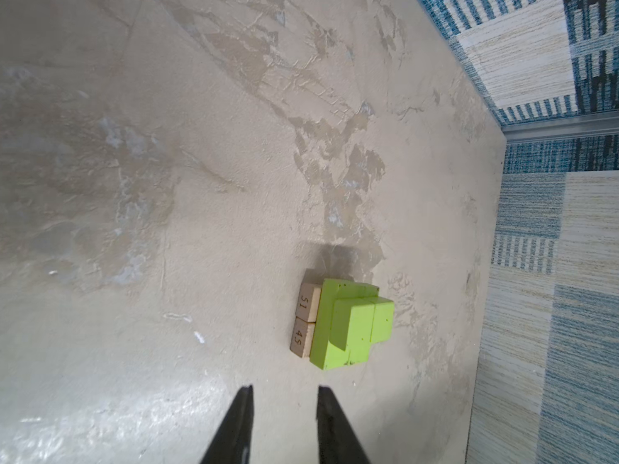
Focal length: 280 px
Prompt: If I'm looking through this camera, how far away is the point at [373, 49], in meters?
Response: approximately 0.262 meters

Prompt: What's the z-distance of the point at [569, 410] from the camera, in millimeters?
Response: approximately 582 millimeters

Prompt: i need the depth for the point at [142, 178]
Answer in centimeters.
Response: approximately 13.4 centimeters

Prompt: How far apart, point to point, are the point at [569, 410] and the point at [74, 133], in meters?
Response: approximately 0.829 meters

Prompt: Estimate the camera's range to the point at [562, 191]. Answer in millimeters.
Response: approximately 612 millimeters

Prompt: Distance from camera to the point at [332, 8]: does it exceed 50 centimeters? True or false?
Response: false

